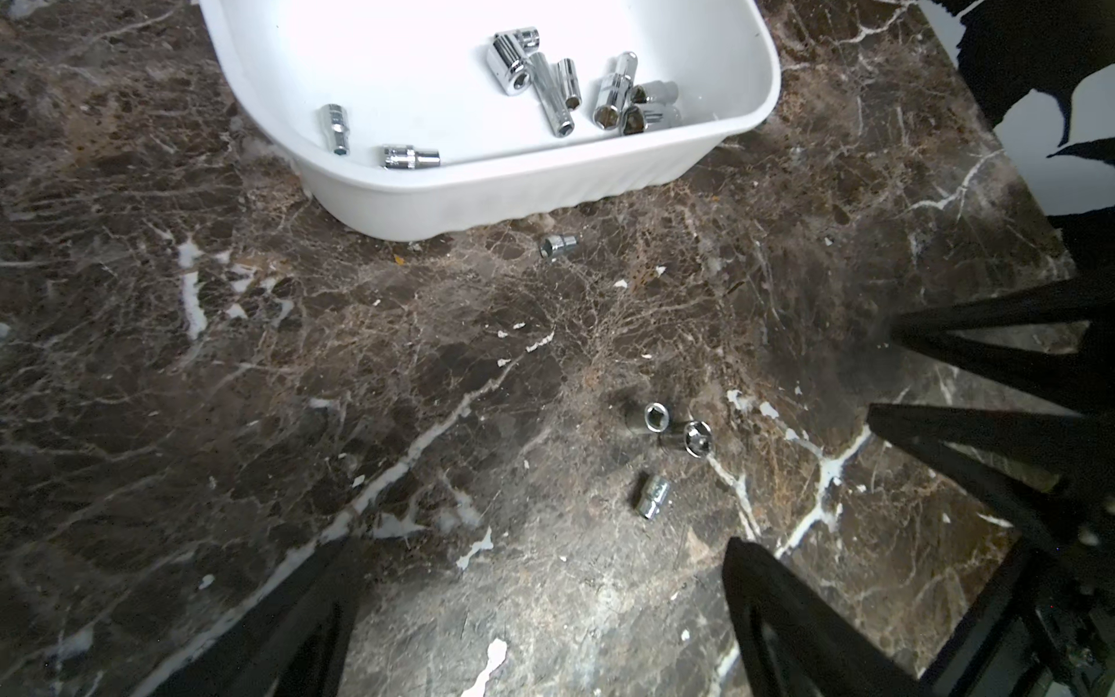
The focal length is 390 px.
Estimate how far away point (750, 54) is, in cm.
18.8
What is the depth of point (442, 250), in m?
0.191
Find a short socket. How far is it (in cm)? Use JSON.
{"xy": [505, 49], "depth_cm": 21.5}
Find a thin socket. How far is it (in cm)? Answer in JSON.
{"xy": [559, 117], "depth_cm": 22.0}
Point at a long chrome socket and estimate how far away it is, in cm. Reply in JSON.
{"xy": [400, 155], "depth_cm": 18.8}
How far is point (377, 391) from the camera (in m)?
0.167
